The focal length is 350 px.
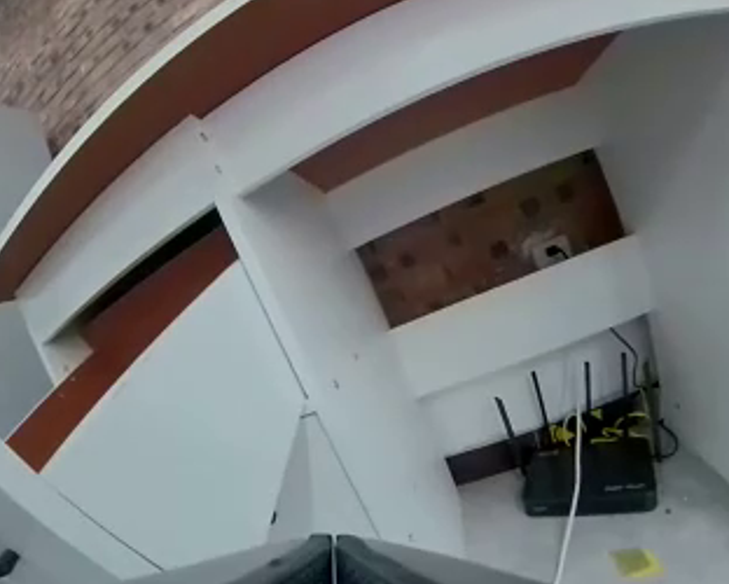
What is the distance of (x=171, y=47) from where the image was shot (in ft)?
0.658

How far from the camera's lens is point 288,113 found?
0.880ft

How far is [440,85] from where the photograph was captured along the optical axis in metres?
0.252

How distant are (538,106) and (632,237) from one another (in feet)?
0.946

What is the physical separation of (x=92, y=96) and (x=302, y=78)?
1092 mm

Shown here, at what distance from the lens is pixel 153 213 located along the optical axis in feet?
0.932

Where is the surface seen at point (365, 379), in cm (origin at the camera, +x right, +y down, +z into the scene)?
(0.2, 10.4, 41.2)

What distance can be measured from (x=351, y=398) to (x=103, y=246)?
0.949 ft

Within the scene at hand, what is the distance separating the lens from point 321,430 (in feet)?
0.921

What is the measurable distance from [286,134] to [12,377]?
0.742 metres

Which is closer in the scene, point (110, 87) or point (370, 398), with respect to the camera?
point (370, 398)

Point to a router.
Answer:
(587, 456)

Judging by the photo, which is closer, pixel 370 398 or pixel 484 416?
pixel 370 398

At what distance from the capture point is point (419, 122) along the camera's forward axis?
538mm

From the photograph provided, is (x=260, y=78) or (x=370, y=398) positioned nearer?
(x=260, y=78)

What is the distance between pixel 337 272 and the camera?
19.76 inches

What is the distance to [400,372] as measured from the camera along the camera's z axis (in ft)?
2.096

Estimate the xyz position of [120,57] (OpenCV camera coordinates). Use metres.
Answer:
(-0.699, -0.738, 0.857)
